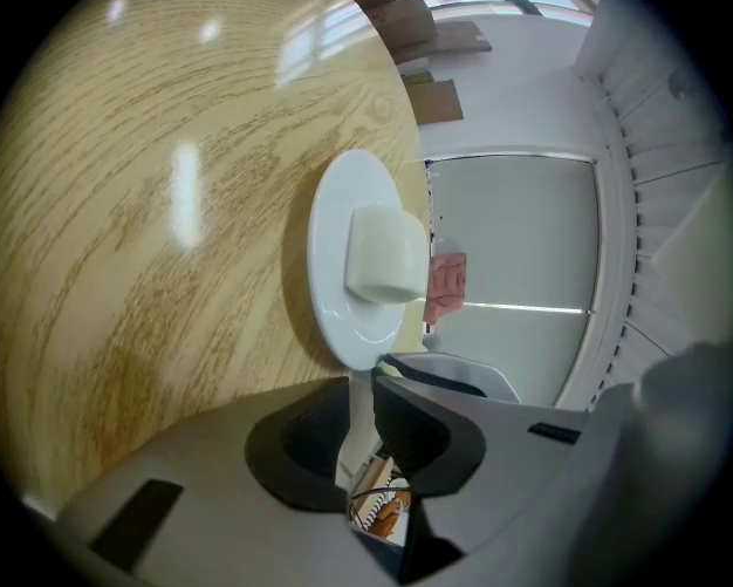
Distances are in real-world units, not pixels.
Say how far the point at (486,149) is from the point at (452,301).
1.65 m
What's the as-the-crow-flies distance from the point at (433,189) to the point at (459,325)?
1.62 m
how far away is the point at (433,189) from the camera in this shot
1.73 m
Can you measure the point at (459,214) to the point at (479,145)?
0.75 m
I'd like the distance from the camera to the point at (452,301).
1.81 m
How far does the point at (459,325) lie from the point of view of this shot?
2.01 m
